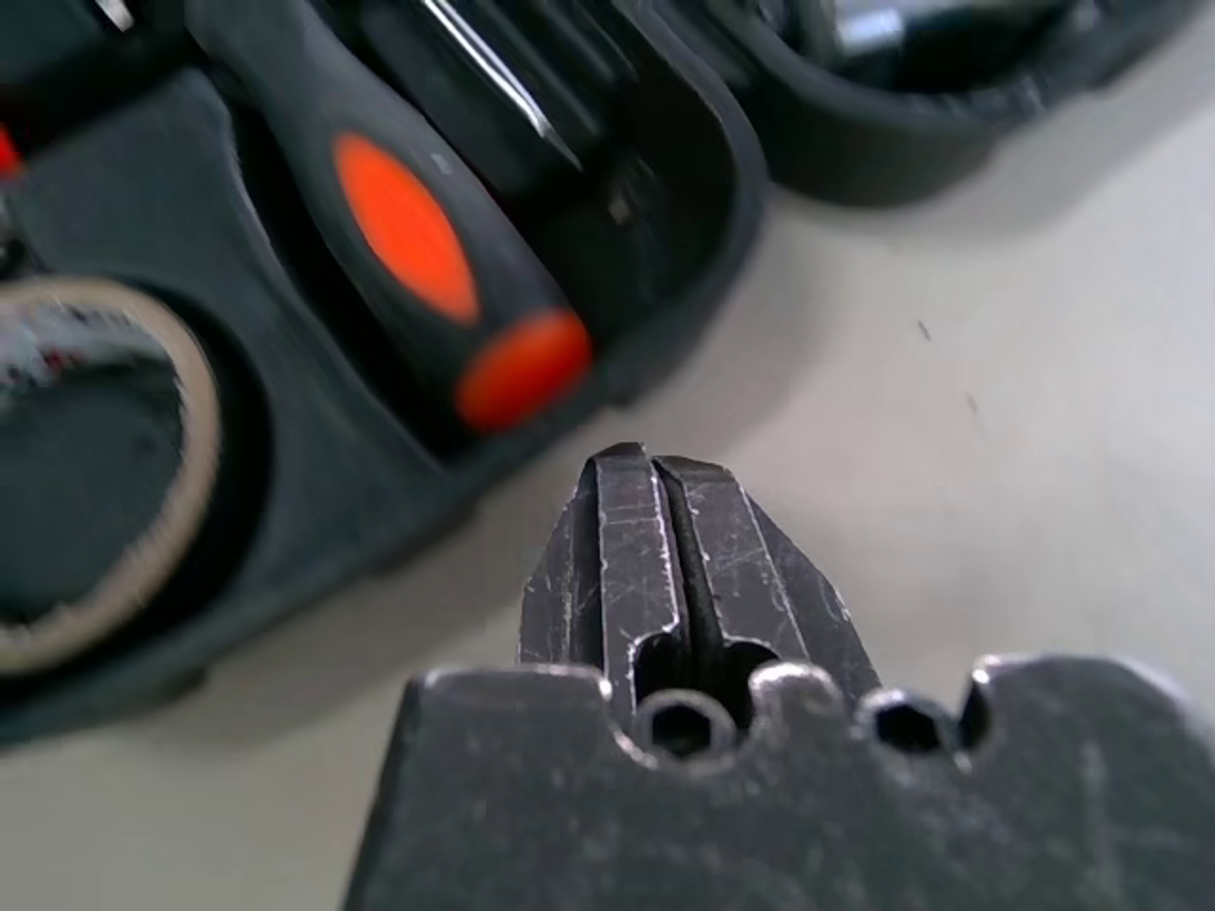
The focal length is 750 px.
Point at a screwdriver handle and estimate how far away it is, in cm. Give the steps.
Pixel: (439, 268)
Endpoints: (321, 234), (451, 148)
Apparent size = √((451 − 321)² + (234 − 148)²) = 156 px
Actual size ≈ 2.3 cm
Distance from the camera = focal length × actual size / apparent size = 750 × 2.3 / 156 = 11.1 cm
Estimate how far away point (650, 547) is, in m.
0.072
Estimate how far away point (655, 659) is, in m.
0.064
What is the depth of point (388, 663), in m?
0.112
